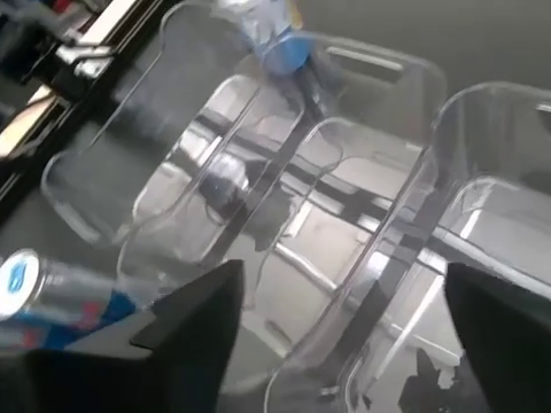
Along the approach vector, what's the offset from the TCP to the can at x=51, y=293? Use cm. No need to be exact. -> 16cm
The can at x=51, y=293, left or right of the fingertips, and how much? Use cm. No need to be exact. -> left: 22cm
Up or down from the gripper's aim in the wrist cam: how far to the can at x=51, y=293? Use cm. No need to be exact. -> down: 11cm
